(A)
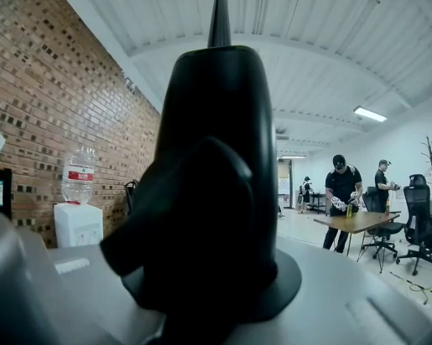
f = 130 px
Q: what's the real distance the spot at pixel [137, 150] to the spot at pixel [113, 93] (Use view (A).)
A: 0.8 meters
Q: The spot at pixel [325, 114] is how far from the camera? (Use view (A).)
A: 2.2 meters
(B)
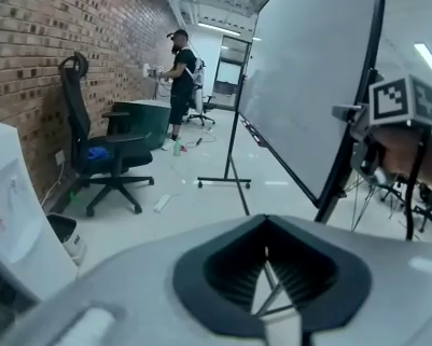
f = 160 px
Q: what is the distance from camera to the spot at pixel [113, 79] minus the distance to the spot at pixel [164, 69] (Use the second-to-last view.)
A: -0.5 meters
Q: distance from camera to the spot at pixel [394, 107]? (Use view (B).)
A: 0.1 meters
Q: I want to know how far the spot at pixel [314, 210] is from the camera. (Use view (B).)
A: 1.4 meters
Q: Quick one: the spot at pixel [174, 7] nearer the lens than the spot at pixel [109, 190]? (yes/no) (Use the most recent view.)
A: no
